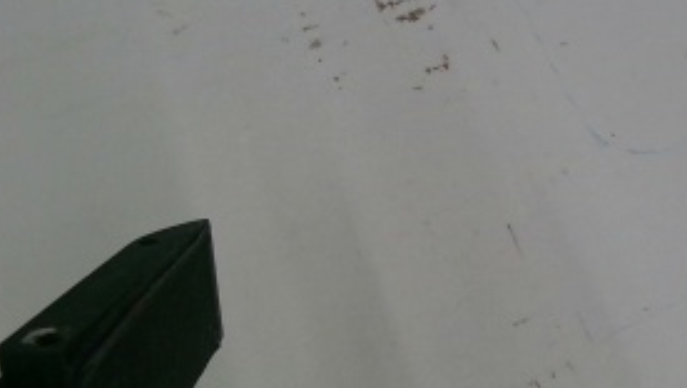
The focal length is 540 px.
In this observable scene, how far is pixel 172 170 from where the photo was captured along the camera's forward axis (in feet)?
0.858

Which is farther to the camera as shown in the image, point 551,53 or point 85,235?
point 551,53

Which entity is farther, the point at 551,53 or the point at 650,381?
the point at 551,53

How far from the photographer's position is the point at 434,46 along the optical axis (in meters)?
0.285

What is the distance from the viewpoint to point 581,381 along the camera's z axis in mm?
229

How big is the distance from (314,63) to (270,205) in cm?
7.8

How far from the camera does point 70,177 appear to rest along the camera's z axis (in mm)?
260

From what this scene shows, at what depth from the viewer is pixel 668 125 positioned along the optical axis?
0.272m

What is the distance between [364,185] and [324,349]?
0.255 feet

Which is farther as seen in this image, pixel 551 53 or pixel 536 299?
pixel 551 53

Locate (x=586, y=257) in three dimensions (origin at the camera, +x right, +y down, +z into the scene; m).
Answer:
(0.117, 0.031, 0.248)

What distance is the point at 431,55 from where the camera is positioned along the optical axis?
283 millimetres

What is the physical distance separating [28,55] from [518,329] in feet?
0.872

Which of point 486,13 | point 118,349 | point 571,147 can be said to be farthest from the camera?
point 486,13

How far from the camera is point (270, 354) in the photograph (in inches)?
9.21

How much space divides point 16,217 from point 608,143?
282 millimetres

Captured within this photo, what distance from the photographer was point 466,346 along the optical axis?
234 mm

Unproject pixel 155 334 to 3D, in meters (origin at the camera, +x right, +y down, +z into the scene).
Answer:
(-0.025, 0.019, 0.076)

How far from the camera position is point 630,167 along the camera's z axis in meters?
0.264

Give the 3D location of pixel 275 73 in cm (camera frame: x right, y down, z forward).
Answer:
(-3.3, -6.0, 27.9)

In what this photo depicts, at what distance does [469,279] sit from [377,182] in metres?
0.063

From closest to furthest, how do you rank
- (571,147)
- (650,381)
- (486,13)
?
(650,381)
(571,147)
(486,13)

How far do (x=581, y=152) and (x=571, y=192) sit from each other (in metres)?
0.023
